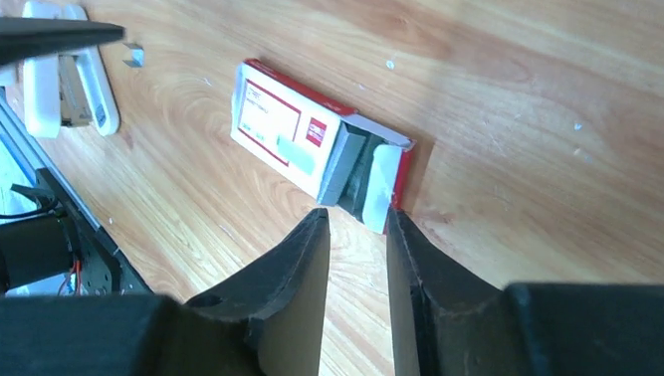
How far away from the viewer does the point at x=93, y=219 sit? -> 428mm
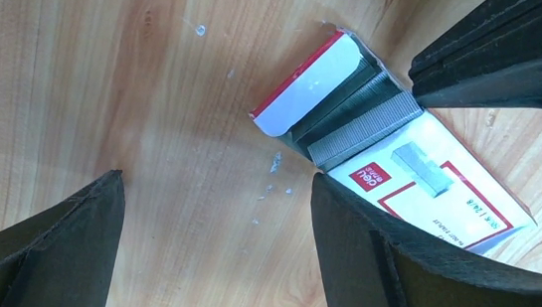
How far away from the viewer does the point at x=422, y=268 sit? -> 76mm
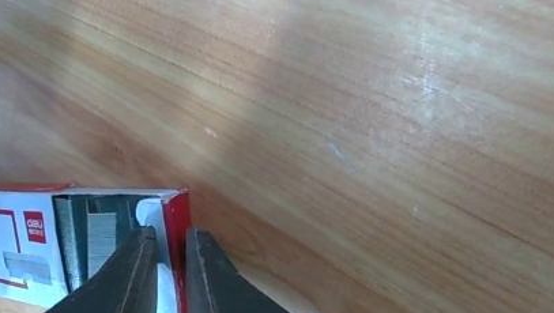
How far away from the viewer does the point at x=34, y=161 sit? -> 184mm
